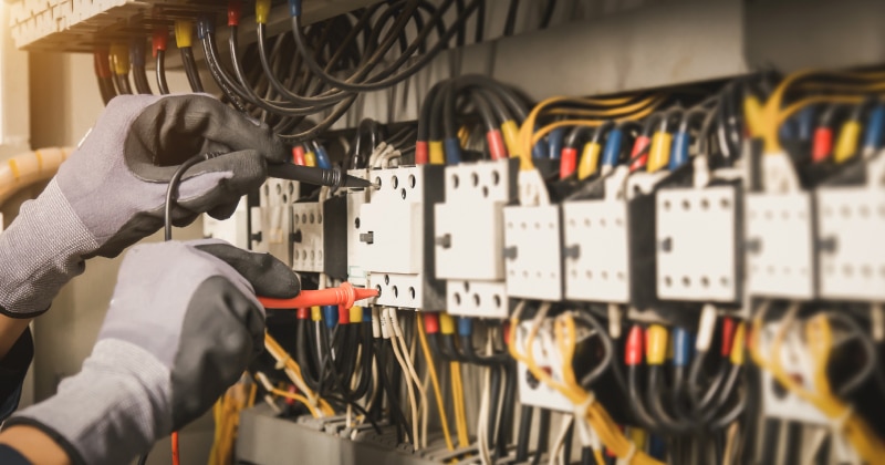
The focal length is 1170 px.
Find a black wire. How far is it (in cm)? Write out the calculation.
Pixel: (175, 190)
Edge pixels: (164, 239), (195, 155)
Size in the image = √((195 − 164)² + (239 − 155)²) = 90 px
True size ≈ 6.9 cm
Distance = focal length × true size ÷ size in the image = 1170 × 6.9 ÷ 90 = 89.7 cm
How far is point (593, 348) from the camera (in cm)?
85.0
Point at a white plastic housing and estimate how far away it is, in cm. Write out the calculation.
Pixel: (697, 244)
Edge pixels: (697, 189), (697, 300)
Size in the image = 300 − 189 = 111 px
True size ≈ 7.0 cm
Distance = focal length × true size ÷ size in the image = 1170 × 7.0 ÷ 111 = 73.8 cm
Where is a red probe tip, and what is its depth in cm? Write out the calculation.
Pixel: (321, 298)
Edge pixels: (261, 303), (377, 291)
Size in the image = √((377 − 261)² + (303 − 291)²) = 117 px
True size ≈ 9.1 cm
Distance = focal length × true size ÷ size in the image = 1170 × 9.1 ÷ 117 = 91.0 cm
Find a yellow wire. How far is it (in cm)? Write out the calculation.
Pixel: (435, 383)
Edge pixels: (418, 313), (451, 450)
Size in the image = √((451 − 418)² + (450 − 313)²) = 141 px
True size ≈ 12.0 cm
Distance = focal length × true size ÷ size in the image = 1170 × 12.0 ÷ 141 = 99.6 cm
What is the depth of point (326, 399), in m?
1.119
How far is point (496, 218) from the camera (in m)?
0.872
